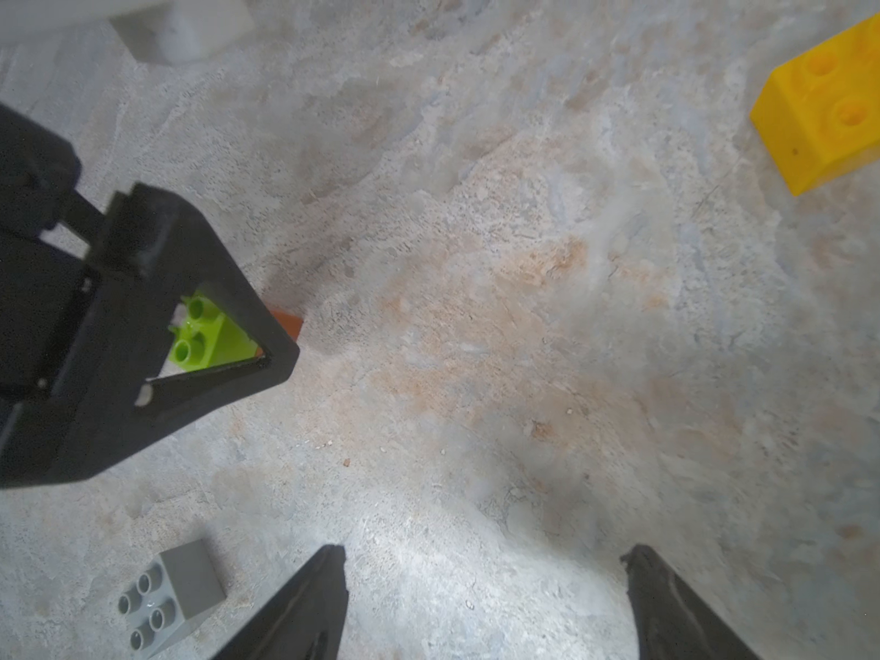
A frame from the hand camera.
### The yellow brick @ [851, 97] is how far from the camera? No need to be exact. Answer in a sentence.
The distance between the camera and the yellow brick @ [851, 97] comes out to 103 mm.

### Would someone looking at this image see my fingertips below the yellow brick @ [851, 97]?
Yes.

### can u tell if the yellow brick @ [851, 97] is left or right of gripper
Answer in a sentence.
The yellow brick @ [851, 97] is positioned to the gripper's right.

